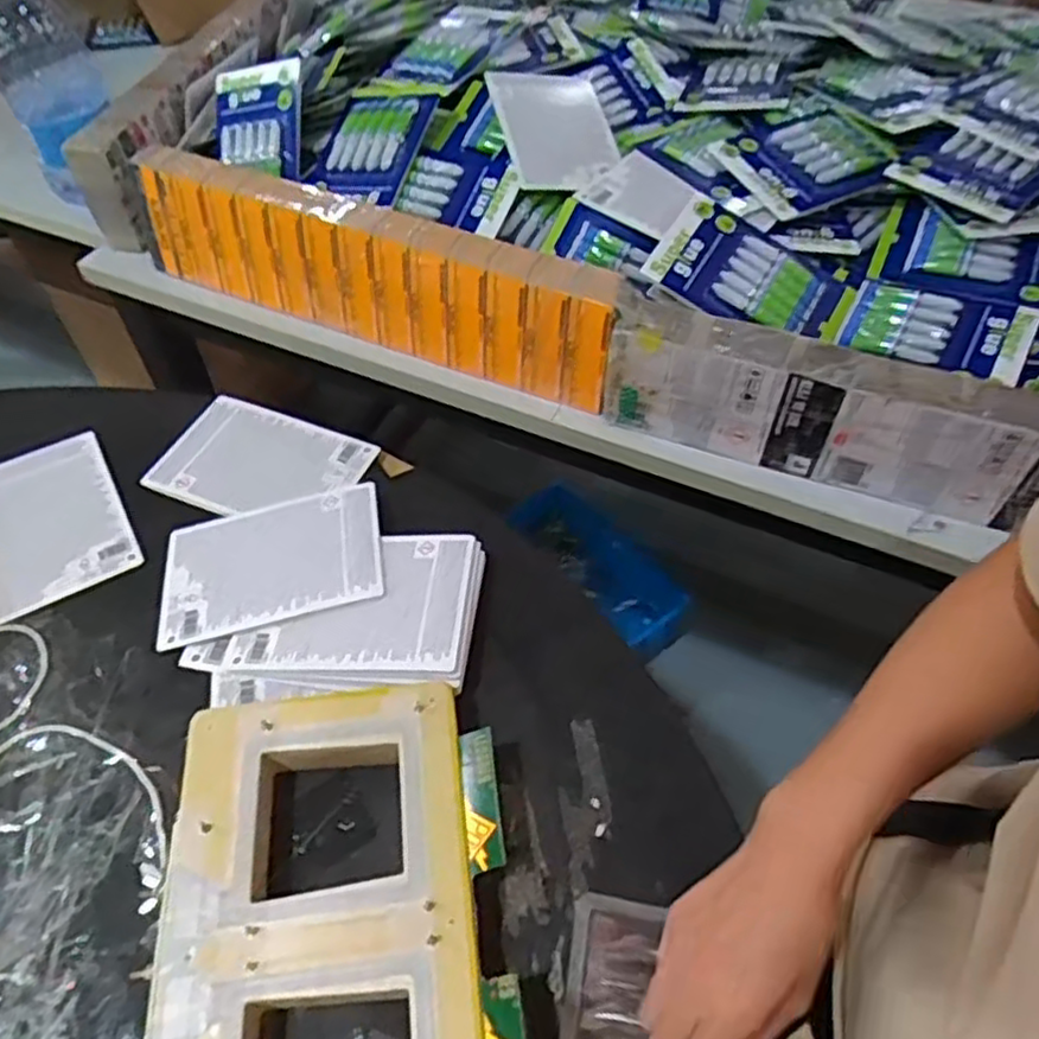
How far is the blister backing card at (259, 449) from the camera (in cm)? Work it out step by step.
Edges: (140, 484), (378, 447)
Actual size ~ 21.0 cm
Size in pixels = sqrt((378 - 140)**2 + (484 - 447)**2) = 241 px
Focal length ~ 800 px
Distance from the camera = focal length * actual size / size in pixels = 800 * 21.0 / 241 = 69.7 cm
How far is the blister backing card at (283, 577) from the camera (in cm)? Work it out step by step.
Edges: (161, 593), (379, 535)
Actual size ~ 17.4 cm
Size in pixels = sqrt((379 - 161)**2 + (593 - 535)**2) = 226 px
Distance from the camera = focal length * actual size / size in pixels = 800 * 17.4 / 226 = 61.6 cm
